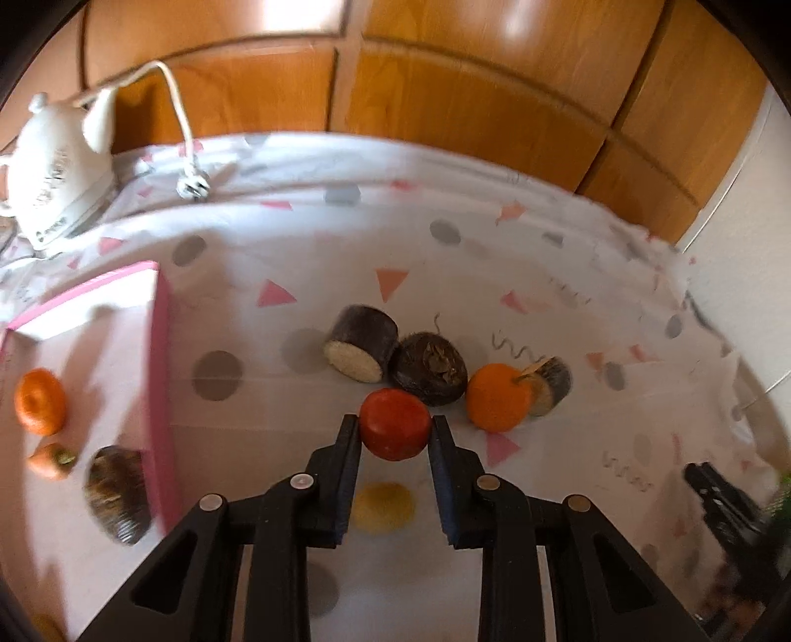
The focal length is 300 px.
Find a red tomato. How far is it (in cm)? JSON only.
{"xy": [394, 430], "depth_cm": 10.5}
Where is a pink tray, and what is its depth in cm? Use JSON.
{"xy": [161, 356], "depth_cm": 13.2}
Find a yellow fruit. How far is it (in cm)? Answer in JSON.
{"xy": [384, 507], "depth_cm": 11.6}
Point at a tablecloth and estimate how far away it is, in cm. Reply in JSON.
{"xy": [543, 277], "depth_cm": 26.9}
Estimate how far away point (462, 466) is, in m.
0.083
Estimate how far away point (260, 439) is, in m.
0.136
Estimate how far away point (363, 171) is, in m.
0.286
